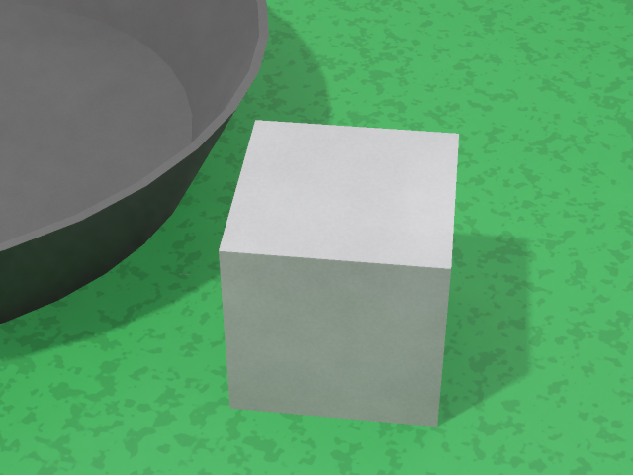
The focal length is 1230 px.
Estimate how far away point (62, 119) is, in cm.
42.1
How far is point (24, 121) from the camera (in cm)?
42.1
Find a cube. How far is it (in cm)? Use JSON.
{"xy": [339, 271], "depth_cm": 28.9}
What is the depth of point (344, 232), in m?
0.295
